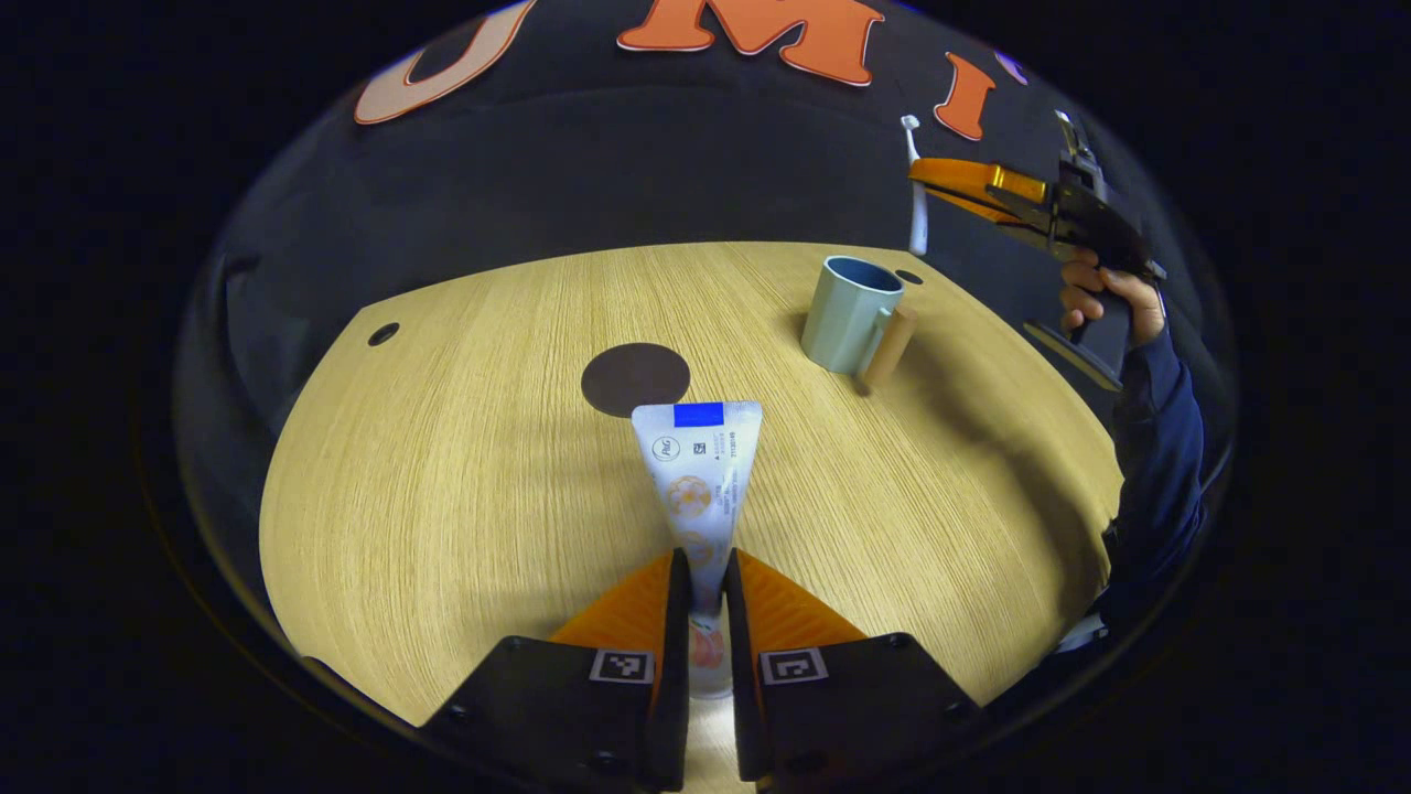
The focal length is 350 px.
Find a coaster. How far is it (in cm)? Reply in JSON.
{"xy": [636, 378], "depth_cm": 34.2}
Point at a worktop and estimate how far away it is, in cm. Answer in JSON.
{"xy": [464, 463], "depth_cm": 25.9}
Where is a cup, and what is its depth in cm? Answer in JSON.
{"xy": [846, 312], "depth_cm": 32.0}
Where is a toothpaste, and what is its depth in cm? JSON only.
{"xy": [702, 474], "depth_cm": 11.6}
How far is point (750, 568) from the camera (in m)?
0.13
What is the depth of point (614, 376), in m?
0.34
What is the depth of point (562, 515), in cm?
23.7
